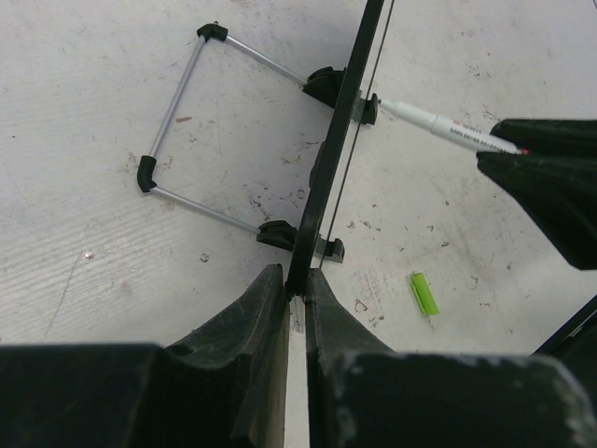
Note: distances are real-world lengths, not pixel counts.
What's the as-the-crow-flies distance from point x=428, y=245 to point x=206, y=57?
26.9 centimetres
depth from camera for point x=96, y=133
29.1 centimetres
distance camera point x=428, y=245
40.2 centimetres
